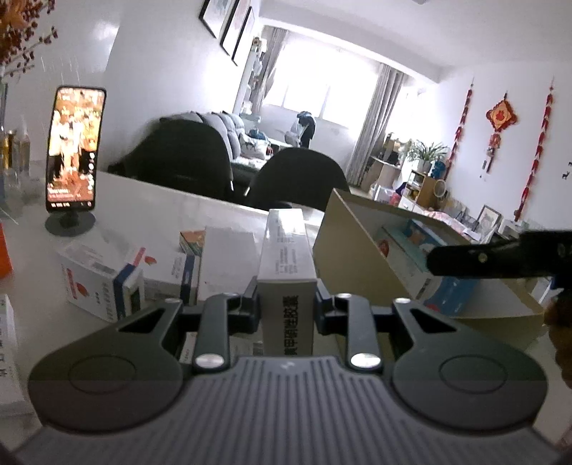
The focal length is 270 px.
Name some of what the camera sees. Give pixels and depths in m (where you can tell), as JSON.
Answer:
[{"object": "cardboard box", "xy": [343, 247], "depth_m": 0.309}, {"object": "tabletop", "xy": [32, 286]}, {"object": "white medicine box", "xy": [288, 250], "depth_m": 0.141}, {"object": "stand", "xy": [69, 224], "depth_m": 0.287}]

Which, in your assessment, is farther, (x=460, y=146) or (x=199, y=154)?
(x=460, y=146)

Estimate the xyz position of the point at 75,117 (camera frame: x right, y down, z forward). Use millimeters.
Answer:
(-260, -130, 231)

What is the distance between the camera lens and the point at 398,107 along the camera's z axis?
14.083 feet

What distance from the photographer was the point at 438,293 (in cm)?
31.2

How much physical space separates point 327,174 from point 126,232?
0.91 metres

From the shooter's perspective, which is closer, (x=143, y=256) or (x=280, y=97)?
(x=143, y=256)

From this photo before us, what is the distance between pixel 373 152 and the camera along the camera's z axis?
4608 mm

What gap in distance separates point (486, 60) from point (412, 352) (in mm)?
3861

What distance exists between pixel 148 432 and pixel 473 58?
3.98 m

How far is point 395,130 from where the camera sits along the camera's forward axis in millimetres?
4439

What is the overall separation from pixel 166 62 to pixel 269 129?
3409mm

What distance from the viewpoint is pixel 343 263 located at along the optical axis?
11.96 inches

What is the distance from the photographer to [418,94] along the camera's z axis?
3834 millimetres

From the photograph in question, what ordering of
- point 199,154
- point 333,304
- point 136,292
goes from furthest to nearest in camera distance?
point 199,154
point 136,292
point 333,304

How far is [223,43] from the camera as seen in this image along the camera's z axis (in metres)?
1.75

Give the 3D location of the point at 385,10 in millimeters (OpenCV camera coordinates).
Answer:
(1170, -2540, 2254)

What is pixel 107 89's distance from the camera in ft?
2.15
